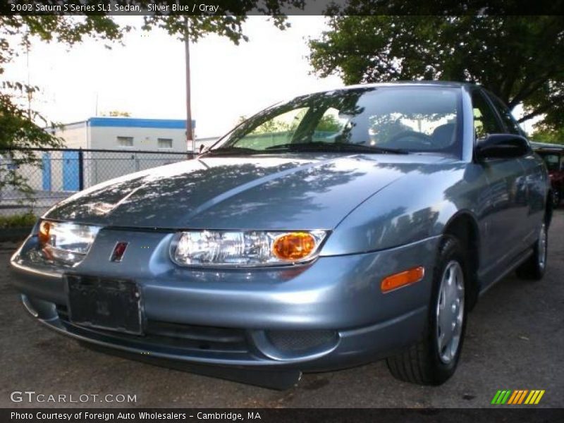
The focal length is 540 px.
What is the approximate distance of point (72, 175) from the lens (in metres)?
8.76

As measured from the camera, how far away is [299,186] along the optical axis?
2.30m

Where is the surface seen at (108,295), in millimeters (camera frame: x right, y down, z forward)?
(-666, 320, 2082)

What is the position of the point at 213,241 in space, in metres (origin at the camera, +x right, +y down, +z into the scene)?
(-0.26, 0.11, 2.04)

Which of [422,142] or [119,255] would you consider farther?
[422,142]

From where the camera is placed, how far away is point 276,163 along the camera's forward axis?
8.95 ft

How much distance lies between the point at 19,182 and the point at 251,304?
283 inches

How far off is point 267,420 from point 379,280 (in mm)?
759

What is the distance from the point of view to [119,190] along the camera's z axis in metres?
2.62

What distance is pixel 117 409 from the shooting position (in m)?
2.33

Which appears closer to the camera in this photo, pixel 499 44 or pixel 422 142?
pixel 422 142

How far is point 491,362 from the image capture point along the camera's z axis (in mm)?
2867

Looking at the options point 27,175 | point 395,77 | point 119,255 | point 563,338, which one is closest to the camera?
point 119,255

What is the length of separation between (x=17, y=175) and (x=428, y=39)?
14.3 metres

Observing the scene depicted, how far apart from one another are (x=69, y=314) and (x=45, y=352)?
1.01m

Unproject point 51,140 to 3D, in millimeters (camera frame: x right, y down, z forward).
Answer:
(-3409, -1046, 8016)

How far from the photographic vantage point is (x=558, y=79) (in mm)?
17750

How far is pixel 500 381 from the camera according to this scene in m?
2.60

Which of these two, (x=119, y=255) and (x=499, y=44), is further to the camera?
(x=499, y=44)

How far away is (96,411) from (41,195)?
269 inches

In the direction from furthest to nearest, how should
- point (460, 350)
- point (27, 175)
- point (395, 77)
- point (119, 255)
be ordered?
point (395, 77)
point (27, 175)
point (460, 350)
point (119, 255)

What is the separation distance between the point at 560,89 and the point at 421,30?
8.62 metres

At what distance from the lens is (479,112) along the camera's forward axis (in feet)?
11.3
